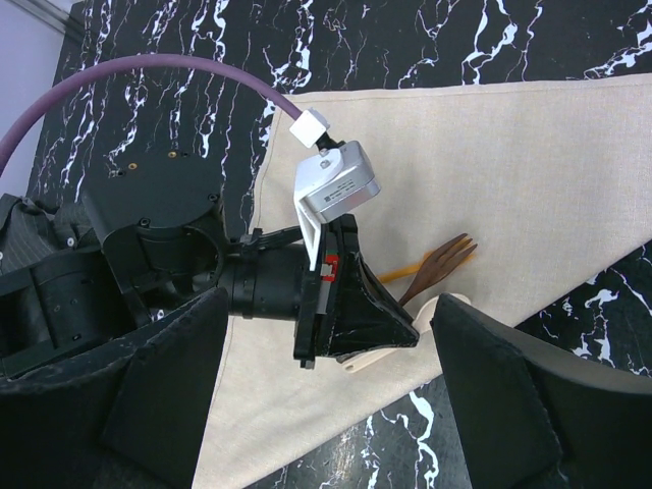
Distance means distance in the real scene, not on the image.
The point at (x=340, y=197) lies at a distance from the point at (x=532, y=421) of about 163 millimetres.
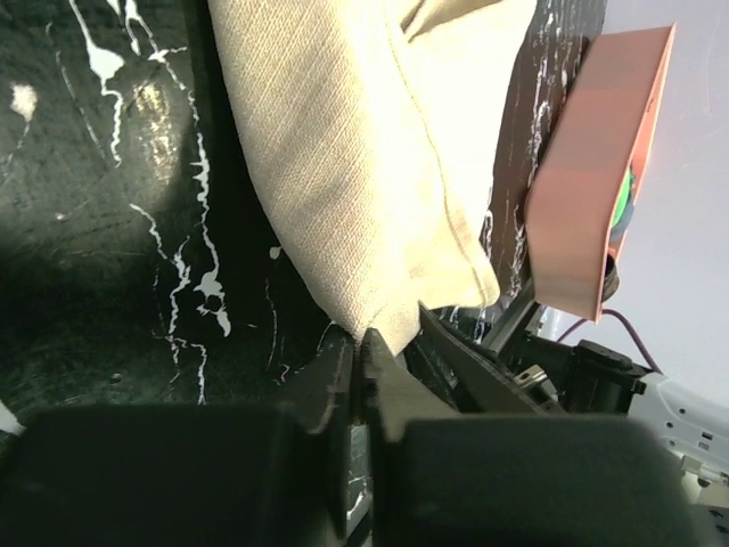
The point at (x=79, y=460) lies at a distance from the point at (x=501, y=35) of about 283 millimetres.
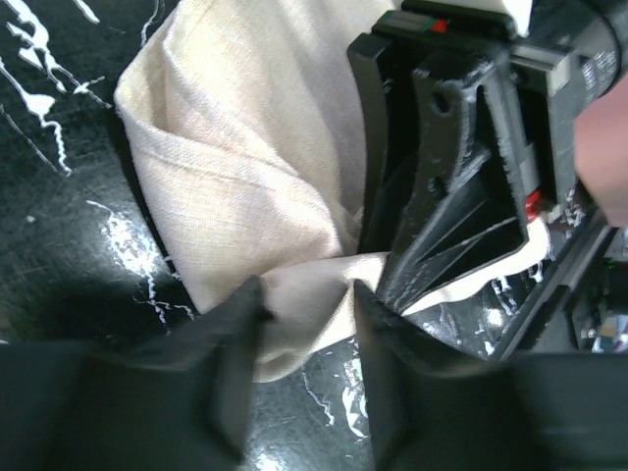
The point at (x=580, y=213) lies at a distance from the point at (x=484, y=193) of about 359 millimetres.
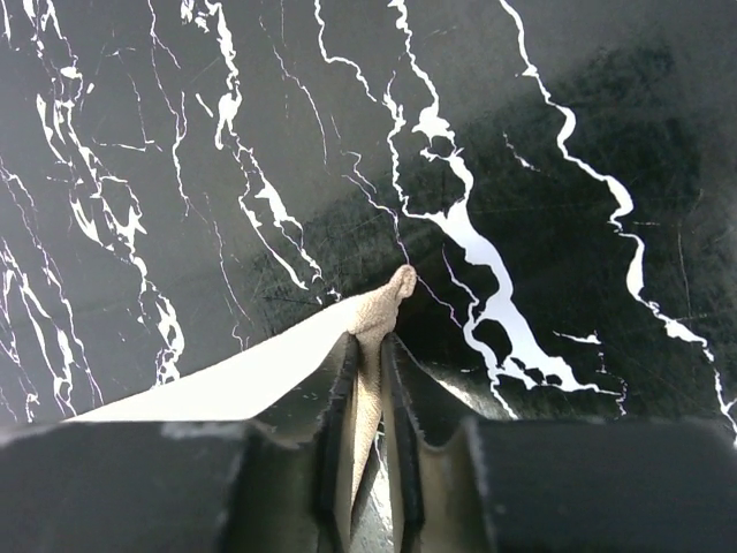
The point at (x=127, y=265) lies at a distance from the point at (x=624, y=408) of about 215 millimetres.
